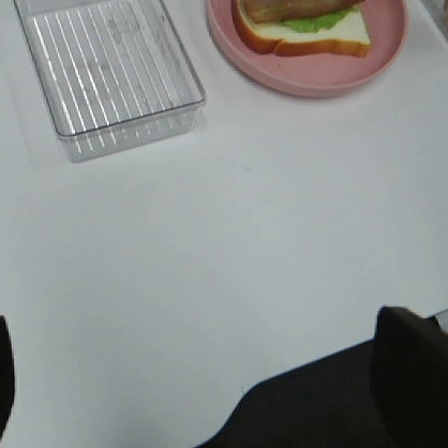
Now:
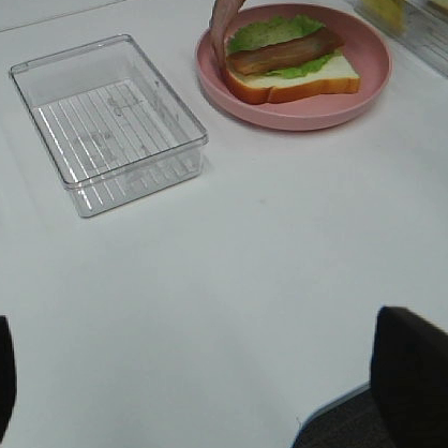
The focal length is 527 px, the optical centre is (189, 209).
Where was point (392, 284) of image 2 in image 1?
[351, 274]
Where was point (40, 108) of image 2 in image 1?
[35, 19]
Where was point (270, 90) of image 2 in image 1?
[278, 42]
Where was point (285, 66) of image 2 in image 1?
[299, 17]
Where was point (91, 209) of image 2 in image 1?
[81, 154]
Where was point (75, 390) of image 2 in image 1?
[53, 338]
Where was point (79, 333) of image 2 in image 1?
[61, 284]
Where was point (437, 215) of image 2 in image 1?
[408, 210]
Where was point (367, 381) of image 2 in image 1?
[309, 361]
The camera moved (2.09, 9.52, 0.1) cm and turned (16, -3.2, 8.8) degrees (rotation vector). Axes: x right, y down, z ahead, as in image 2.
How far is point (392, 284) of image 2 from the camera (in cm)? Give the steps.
Same point in image 1: (351, 274)
Lens distortion: small
With the camera's turn undone = (351, 274) rotated by (-16, 3.2, -8.8) degrees = (418, 404)
Disparity in y = 404 - 284 = 120 px
Pixels from centre = 404 - 209 = 195 px
Depth = (focal length · move down - pixels from centre · move ahead) / disparity = (527 · 9.52 - 195 · 0.1) / 120 = (5017.04 - 19.5) / 120 = 4997.54 / 120 = 41.6 cm
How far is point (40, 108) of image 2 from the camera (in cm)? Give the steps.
Same point in image 1: (35, 19)
Lens distortion: small
With the camera's turn undone = (35, 19) rotated by (-16, 3.2, -8.8) degrees = (59, 196)
Disparity in y = 196 - 108 = 88 px
Pixels from centre = 196 - 209 = -13 px
Depth = (focal length · move down - pixels from centre · move ahead) / disparity = (527 · 9.52 - (-13) · 0.1) / 88 = (5017.04 - (-1.3)) / 88 = 5018.34 / 88 = 57.0 cm
